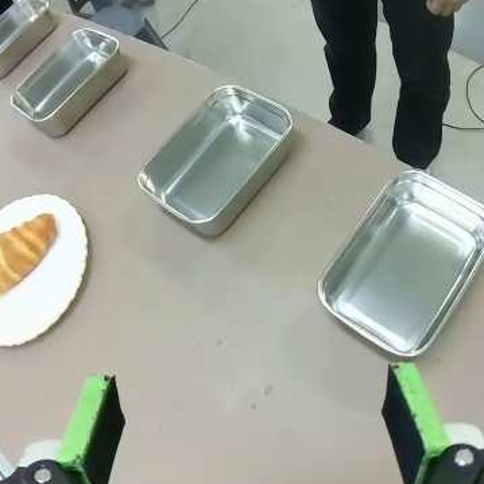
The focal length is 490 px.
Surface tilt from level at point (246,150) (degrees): 3
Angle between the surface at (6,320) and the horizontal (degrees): 6
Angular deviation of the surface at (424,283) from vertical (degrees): 90
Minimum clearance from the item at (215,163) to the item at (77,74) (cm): 18.9
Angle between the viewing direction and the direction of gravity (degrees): 28
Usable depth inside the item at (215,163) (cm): 5.2
